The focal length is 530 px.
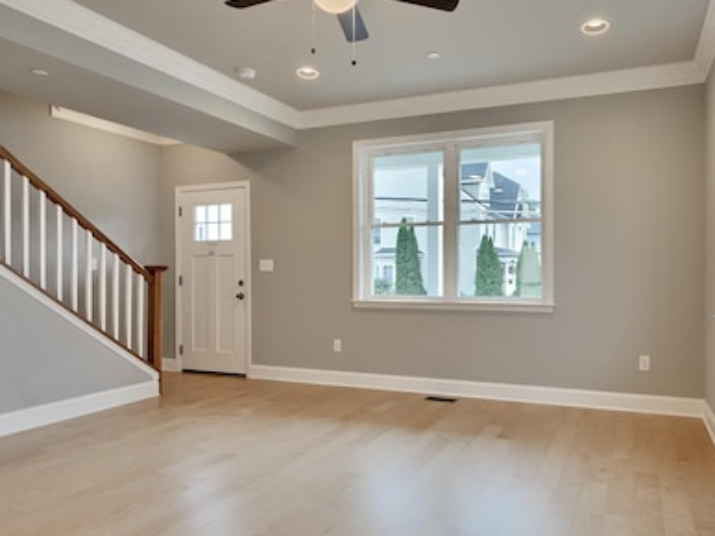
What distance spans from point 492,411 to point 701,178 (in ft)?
8.10

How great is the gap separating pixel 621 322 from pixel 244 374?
3927 mm

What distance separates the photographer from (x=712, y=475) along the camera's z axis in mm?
2711

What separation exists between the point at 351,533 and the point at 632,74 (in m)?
3.88

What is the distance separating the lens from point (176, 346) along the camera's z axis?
6533 mm

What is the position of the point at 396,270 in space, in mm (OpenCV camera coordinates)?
(407, 30, 5174)

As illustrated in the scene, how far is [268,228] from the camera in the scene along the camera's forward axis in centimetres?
581

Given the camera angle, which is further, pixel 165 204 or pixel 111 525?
pixel 165 204

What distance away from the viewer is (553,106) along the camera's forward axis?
14.3ft

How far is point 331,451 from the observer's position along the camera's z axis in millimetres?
3394

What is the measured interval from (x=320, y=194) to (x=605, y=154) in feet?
9.06

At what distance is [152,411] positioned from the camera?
4.60 meters

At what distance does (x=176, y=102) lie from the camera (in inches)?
167

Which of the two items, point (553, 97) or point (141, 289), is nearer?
point (553, 97)

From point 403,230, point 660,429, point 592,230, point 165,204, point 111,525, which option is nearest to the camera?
point 111,525

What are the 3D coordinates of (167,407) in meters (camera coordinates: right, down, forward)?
(-1.58, 1.19, 4.72)

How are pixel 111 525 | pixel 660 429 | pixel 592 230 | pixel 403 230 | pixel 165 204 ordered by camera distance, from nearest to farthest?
pixel 111 525 → pixel 660 429 → pixel 592 230 → pixel 403 230 → pixel 165 204

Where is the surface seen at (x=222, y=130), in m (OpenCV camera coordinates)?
(-1.19, -1.25, 5.01)

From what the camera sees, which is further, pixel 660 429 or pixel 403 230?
pixel 403 230

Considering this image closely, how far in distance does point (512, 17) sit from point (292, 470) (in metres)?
3.06

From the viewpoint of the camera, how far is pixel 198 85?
4.40 metres

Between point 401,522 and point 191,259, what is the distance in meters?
4.74

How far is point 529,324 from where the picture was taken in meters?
4.44
